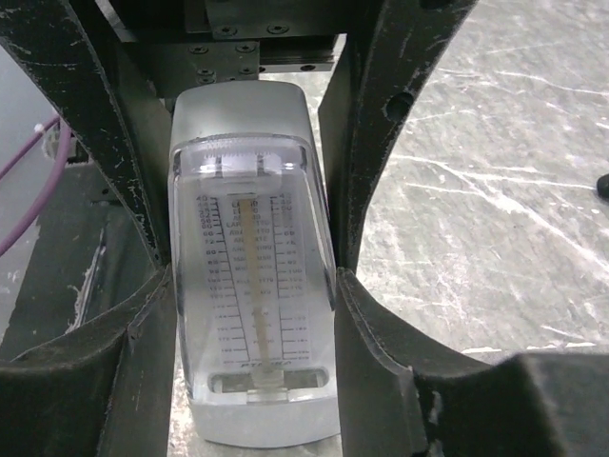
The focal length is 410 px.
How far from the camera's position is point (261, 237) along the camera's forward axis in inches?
4.79

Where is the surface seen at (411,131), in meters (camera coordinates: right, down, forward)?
(0.097, -0.089, 0.386)

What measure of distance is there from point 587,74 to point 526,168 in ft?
0.492

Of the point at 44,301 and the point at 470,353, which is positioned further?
the point at 44,301

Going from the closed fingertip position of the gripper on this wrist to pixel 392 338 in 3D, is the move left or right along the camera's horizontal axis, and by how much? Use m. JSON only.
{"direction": "right", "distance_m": 0.034}

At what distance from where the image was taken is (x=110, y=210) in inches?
13.47

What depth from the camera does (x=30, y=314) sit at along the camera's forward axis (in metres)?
0.291

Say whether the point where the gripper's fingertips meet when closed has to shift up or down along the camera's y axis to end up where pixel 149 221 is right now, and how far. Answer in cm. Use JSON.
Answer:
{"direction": "up", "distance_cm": 2.0}

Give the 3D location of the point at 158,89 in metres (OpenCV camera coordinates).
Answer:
(-0.055, -0.052, 0.150)

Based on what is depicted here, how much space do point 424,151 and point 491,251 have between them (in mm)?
107

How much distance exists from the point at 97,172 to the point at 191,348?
27.7 centimetres

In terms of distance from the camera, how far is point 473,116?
39.3cm

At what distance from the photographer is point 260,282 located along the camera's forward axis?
0.132 metres

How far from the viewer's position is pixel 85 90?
98 millimetres

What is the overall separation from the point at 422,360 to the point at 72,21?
0.312 feet

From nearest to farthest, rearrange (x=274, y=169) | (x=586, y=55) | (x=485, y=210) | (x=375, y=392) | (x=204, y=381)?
(x=375, y=392), (x=274, y=169), (x=204, y=381), (x=485, y=210), (x=586, y=55)

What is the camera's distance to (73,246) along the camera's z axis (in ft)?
1.060

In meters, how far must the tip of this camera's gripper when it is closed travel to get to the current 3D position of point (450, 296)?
0.189

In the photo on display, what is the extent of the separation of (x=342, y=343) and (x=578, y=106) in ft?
1.285

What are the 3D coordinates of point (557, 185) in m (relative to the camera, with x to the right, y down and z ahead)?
(0.203, -0.035, 0.345)

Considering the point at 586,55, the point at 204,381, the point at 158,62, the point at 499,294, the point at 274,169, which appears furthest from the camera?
the point at 586,55

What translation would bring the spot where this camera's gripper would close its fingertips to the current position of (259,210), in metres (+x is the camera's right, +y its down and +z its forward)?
(0.003, -0.023, -0.032)

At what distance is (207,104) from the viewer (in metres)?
0.114

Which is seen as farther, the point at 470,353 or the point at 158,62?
the point at 470,353

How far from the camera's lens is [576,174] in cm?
35.0

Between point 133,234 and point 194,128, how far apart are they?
0.247 meters

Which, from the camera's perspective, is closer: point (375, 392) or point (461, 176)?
point (375, 392)
